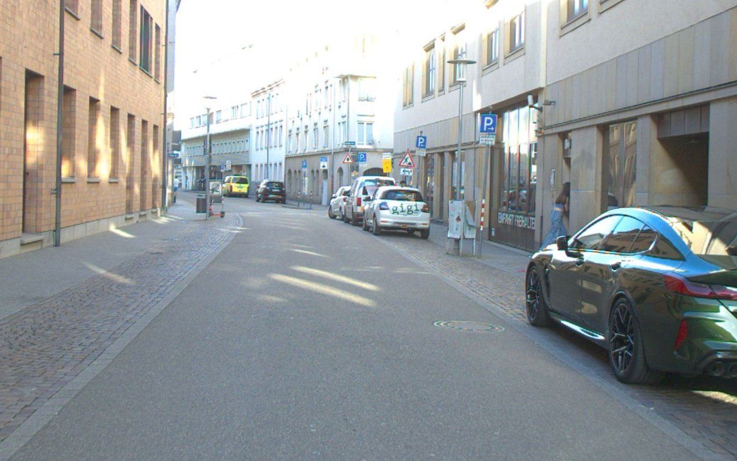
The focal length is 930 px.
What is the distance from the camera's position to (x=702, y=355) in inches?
272

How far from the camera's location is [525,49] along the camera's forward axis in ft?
81.1

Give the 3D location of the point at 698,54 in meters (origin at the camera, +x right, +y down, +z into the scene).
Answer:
(4.92, -2.50, 13.86)

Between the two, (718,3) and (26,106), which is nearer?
(718,3)

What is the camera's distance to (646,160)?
1605 centimetres

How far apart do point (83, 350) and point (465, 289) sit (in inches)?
255

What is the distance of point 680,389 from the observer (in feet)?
22.9

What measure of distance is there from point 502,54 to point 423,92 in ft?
41.6

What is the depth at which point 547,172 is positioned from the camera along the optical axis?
76.2 feet

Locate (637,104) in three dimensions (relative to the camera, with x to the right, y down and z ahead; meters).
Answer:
(4.75, -2.11, 16.40)

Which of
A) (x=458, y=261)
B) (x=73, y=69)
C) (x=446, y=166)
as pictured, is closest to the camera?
(x=458, y=261)

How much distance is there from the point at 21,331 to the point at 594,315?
5928 mm

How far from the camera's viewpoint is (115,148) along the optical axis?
28289mm

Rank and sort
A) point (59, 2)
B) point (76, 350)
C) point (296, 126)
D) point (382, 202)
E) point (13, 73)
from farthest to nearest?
point (296, 126) > point (382, 202) > point (59, 2) > point (13, 73) > point (76, 350)

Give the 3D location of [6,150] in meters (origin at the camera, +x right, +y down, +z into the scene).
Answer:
(-6.51, -1.37, 16.47)

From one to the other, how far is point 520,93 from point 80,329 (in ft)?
62.1

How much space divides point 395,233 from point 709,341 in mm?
21081

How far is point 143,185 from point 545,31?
17259 millimetres

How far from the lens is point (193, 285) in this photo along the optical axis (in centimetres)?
1319

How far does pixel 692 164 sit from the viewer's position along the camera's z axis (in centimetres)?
1589

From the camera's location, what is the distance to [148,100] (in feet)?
112

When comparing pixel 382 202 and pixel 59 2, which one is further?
pixel 382 202

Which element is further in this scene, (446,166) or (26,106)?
(446,166)
